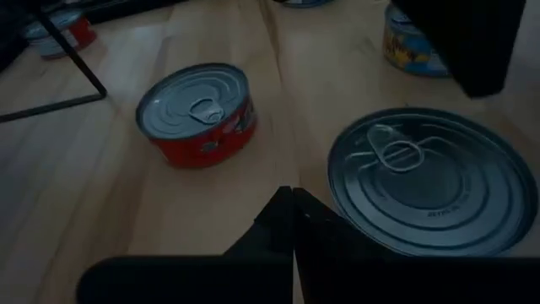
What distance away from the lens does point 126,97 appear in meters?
0.278

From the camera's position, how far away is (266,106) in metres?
0.226

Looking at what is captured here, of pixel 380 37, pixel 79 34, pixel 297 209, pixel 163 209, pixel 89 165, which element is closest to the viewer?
pixel 297 209

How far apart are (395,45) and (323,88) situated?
6.5 cm

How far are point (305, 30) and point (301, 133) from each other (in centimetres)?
15.3

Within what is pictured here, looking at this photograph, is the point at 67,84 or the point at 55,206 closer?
the point at 55,206

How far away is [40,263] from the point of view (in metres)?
0.170

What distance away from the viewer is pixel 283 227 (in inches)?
2.81

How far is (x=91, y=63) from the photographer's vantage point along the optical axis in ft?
1.143

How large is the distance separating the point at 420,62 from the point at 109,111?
28.1 cm

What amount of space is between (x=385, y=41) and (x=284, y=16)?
0.145 meters

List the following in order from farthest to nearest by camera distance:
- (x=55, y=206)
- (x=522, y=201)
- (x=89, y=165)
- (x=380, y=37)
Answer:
1. (x=380, y=37)
2. (x=89, y=165)
3. (x=55, y=206)
4. (x=522, y=201)

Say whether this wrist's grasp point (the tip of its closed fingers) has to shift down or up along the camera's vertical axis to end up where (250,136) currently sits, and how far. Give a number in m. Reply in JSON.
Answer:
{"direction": "up", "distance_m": 0.033}

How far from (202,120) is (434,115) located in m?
0.144

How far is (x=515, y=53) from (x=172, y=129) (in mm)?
264

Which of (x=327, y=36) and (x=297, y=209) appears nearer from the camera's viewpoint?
(x=297, y=209)

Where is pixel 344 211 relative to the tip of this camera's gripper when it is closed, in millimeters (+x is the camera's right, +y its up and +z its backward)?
(27, -10, -29)

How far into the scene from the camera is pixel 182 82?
0.709 ft

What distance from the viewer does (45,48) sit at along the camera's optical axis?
14.57 inches

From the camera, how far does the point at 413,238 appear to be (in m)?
0.128

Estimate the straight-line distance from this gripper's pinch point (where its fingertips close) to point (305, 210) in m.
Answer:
0.026

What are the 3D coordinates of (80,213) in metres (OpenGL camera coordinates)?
(-0.134, -0.041, -0.190)

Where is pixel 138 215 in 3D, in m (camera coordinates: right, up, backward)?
(-0.088, -0.040, -0.180)

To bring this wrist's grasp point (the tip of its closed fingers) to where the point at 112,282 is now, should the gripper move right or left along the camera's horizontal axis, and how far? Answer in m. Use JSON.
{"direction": "left", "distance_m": 0.031}

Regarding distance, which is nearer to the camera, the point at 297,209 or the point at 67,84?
the point at 297,209

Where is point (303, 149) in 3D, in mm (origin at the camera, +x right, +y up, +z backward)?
(22, 4, -189)

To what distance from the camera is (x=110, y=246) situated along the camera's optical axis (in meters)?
0.168
